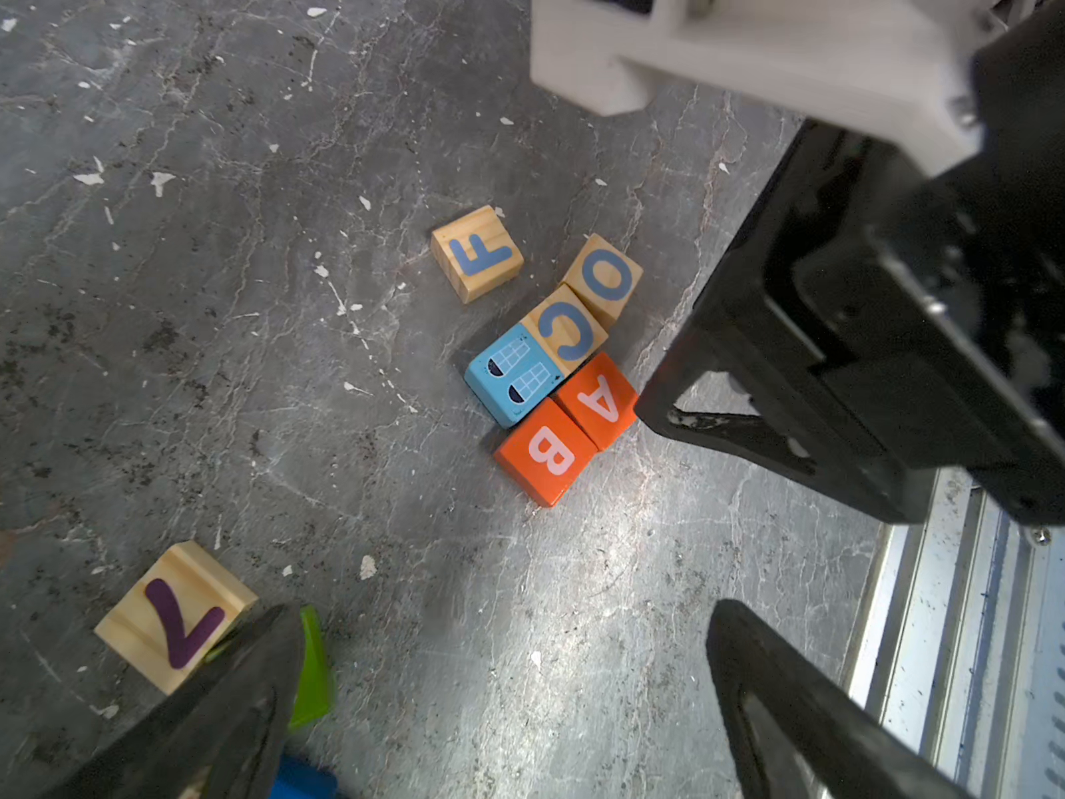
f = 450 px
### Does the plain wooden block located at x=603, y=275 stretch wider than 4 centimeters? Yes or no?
no

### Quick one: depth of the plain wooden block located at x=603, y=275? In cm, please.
approx. 20.1 centimeters

